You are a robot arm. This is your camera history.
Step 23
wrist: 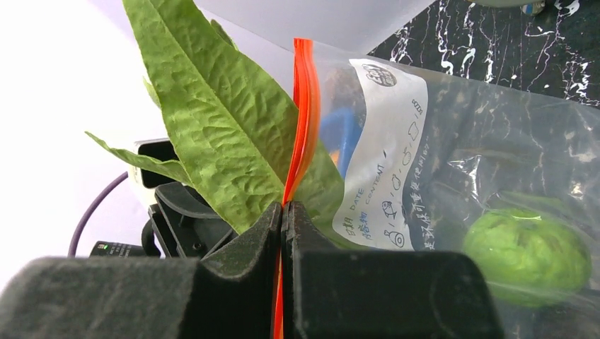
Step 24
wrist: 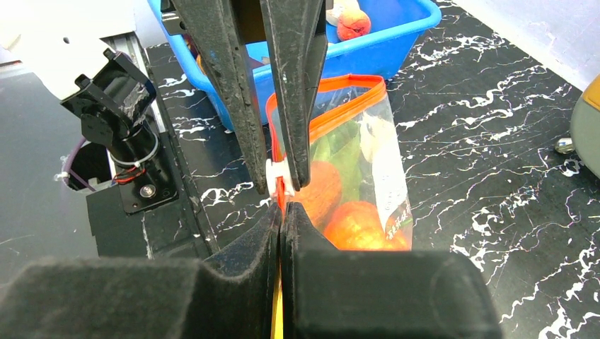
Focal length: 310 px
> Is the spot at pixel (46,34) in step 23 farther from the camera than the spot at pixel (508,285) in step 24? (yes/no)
yes
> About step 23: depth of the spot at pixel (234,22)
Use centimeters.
81.0 cm
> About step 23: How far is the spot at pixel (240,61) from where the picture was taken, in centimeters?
15.4 cm
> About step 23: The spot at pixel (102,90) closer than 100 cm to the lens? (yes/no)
yes
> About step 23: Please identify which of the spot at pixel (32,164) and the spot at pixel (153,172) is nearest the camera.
the spot at pixel (153,172)
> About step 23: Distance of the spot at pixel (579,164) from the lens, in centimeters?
29.1 cm
